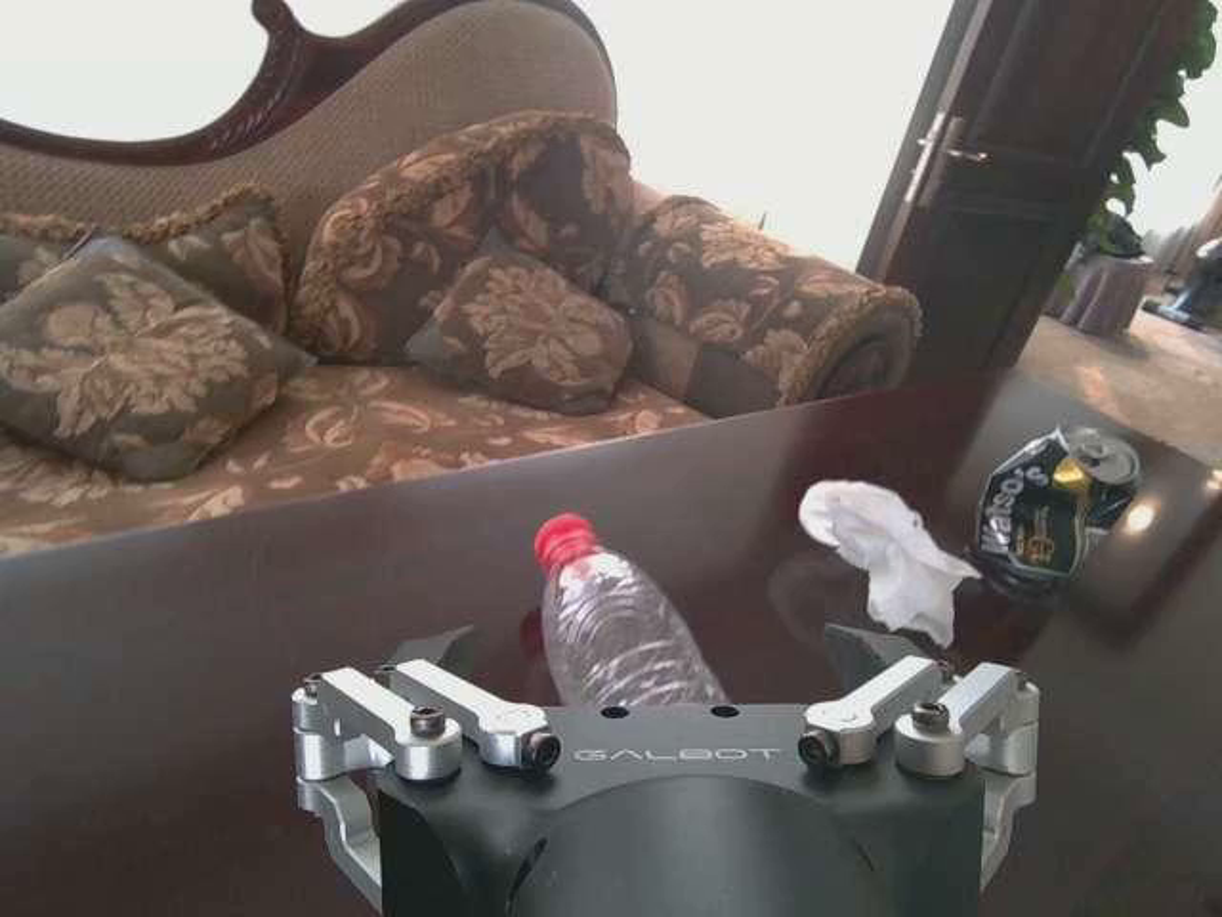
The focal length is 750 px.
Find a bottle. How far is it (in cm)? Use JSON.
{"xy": [615, 635], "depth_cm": 30.9}
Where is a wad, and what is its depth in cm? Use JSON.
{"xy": [877, 547], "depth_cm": 45.3}
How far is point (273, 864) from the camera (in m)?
0.26
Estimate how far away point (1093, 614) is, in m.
0.49
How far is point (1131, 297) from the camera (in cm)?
395.4
